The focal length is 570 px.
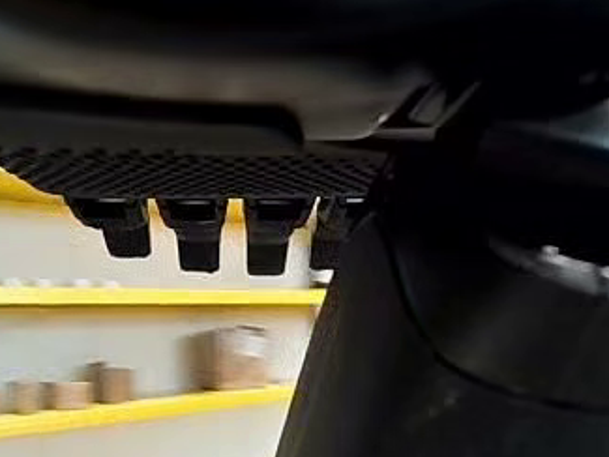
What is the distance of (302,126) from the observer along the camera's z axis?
0.197ft

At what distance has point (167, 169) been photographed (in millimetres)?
79

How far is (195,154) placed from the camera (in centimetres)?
6.9

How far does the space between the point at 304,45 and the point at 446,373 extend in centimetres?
3.5

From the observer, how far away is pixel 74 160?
0.075 meters

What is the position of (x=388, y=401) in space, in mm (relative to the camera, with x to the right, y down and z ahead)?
(9, 19, 60)

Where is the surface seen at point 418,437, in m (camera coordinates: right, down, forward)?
(0.012, 0.023, 0.060)

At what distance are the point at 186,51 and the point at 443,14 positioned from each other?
2.2 centimetres

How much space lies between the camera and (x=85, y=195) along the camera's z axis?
9.2cm

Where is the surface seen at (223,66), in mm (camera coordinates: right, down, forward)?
(-8, -15, 53)

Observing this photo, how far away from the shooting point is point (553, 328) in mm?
56

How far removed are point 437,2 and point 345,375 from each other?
0.124 feet

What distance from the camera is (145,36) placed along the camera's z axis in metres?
0.050

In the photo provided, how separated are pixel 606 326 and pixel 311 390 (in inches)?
1.28

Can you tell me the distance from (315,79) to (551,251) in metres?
0.030

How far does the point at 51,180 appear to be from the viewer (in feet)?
0.276

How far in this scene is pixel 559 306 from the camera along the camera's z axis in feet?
0.183
